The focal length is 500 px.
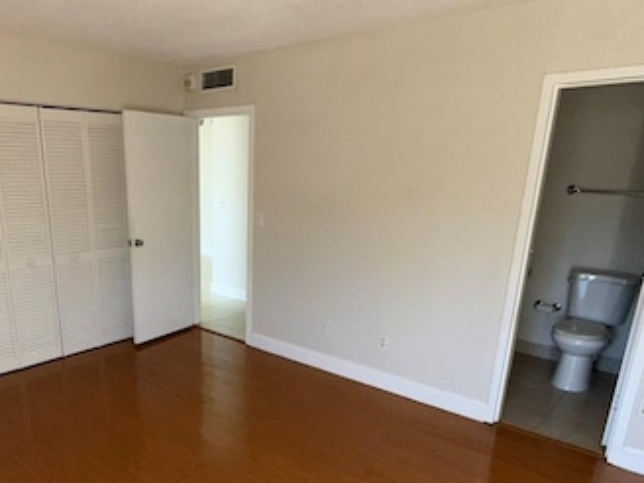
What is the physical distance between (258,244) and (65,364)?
186 centimetres

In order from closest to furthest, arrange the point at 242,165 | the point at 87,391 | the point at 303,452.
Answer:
the point at 303,452, the point at 87,391, the point at 242,165

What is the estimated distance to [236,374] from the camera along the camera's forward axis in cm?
374

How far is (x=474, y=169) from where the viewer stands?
3258 millimetres

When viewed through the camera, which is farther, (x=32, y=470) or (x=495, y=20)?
(x=495, y=20)

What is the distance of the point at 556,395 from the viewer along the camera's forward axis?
12.3 feet

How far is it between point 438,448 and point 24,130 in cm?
346

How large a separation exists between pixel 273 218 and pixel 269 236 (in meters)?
0.15

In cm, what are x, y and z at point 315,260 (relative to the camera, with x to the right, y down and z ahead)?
(-9, 17, 393)

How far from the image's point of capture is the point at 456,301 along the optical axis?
11.0 feet

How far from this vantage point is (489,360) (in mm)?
3273

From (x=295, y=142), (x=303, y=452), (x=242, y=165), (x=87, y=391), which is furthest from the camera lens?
(x=242, y=165)

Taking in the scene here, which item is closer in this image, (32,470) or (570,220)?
(32,470)

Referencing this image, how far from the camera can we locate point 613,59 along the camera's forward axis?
2.89 meters

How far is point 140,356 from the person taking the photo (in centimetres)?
394

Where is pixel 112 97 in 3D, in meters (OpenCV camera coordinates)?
(-1.69, -1.12, 4.00)

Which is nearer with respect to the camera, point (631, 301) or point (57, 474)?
point (57, 474)

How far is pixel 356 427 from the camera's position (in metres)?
3.09

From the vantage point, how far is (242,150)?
5.89 metres

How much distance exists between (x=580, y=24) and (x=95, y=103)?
123 inches

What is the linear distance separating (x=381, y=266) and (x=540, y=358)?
1.82m

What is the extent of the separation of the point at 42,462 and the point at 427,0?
3.17 metres

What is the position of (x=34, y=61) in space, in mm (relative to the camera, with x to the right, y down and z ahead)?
(-2022, -1230, 3443)
